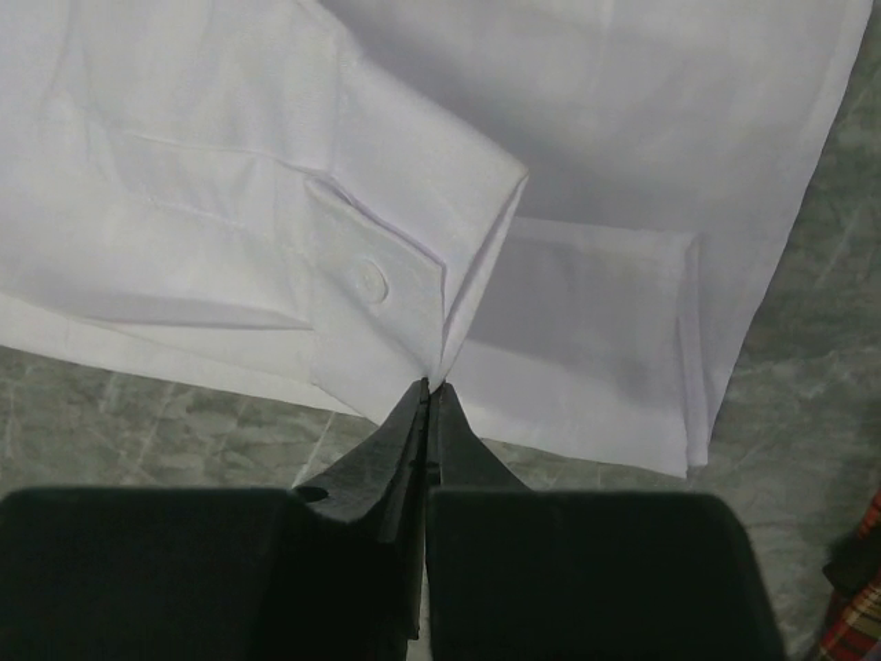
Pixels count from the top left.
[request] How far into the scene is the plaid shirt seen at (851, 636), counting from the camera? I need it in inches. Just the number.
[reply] 8.3
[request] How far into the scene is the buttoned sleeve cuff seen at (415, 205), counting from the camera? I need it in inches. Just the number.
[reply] 7.0
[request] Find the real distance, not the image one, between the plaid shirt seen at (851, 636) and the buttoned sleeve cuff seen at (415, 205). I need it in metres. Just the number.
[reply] 0.235
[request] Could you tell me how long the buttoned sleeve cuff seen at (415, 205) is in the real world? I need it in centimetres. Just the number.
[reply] 11.3
